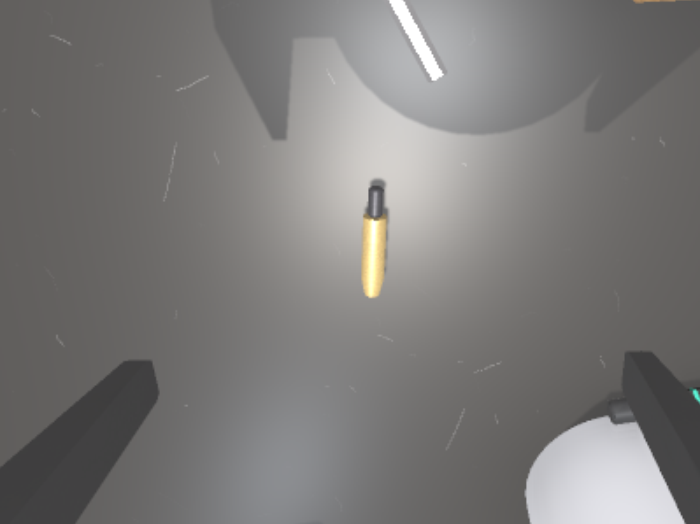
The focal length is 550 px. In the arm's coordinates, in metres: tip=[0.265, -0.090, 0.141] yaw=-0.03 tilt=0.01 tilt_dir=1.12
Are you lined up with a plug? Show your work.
Plug: pixel (374, 242)
Spot straight below the gripper: (406, 209)
Error right in the image ≈ -0.012 m
Error up in the image ≈ -0.009 m
Image right, in the arm's axes = (cos(yaw), sin(yaw)) = (cos(-0.03), sin(-0.03)) = (1.000, -0.030)
Image up, in the arm's axes = (-sin(yaw), cos(yaw)) = (0.030, 1.000)
Move = error right × image right + error up × image up = -0.012 × (1.000, -0.030) + (-0.009) × (0.030, 1.000) = (-0.012, -0.009) m
New position = tip + move = (0.265, -0.090) + (-0.012, -0.009) = (0.253, -0.099) m
Length of the move = √((-0.012)² + (-0.009)²) = 0.015 m
Lined up (within 0.02 m)? 0.015 < 0.02, so yes
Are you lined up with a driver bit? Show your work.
Driver bit: pixel (407, 20)
Spot straight below the gripper: (406, 209)
Error right in the image ≈ 0.003 m
Error up in the image ≈ 0.066 m
Image right, in the arm's axes = (cos(yaw), sin(yaw)) = (cos(-0.03), sin(-0.03)) = (1.000, -0.030)
Image up, in the arm's axes = (-sin(yaw), cos(yaw)) = (0.030, 1.000)
Move = error right × image right + error up × image up = 0.003 × (1.000, -0.030) + 0.066 × (0.030, 1.000) = (0.005, 0.066) m
New position = tip + move = (0.265, -0.090) + (0.005, 0.066) = (0.270, -0.024) m
Length of the move = √(0.005² + 0.066²) = 0.066 m
Lined up (within 0.02 m)? 0.066 ≥ 0.02, so no
